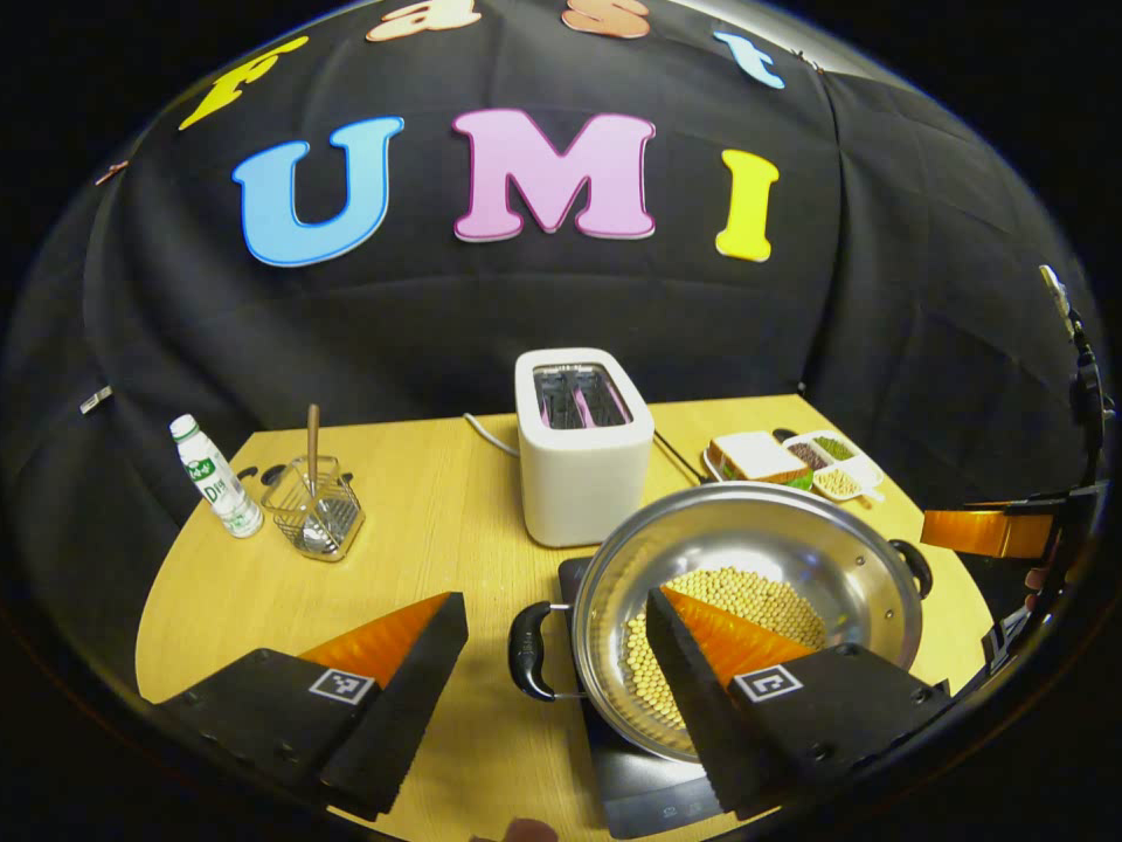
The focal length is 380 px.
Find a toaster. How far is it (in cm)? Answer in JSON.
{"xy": [583, 450], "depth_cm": 31.4}
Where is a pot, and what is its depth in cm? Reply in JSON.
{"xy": [741, 585], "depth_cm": 26.6}
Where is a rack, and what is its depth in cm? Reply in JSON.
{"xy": [317, 515], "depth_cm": 33.8}
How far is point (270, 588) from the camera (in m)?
0.309
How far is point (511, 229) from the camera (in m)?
0.566
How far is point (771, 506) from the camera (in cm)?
27.2
